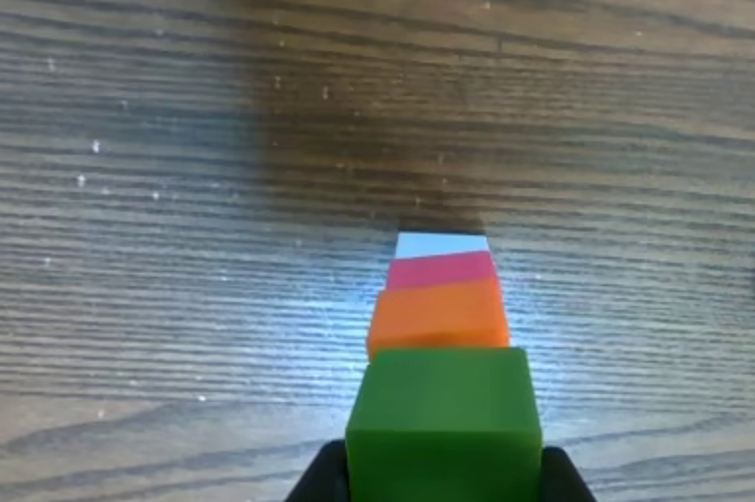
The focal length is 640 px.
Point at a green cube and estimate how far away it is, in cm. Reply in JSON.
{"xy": [446, 442], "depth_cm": 8.3}
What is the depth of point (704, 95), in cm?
17.8
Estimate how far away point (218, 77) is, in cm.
17.2
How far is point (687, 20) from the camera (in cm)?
17.2
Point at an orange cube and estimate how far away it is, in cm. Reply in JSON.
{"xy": [438, 316], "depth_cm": 12.1}
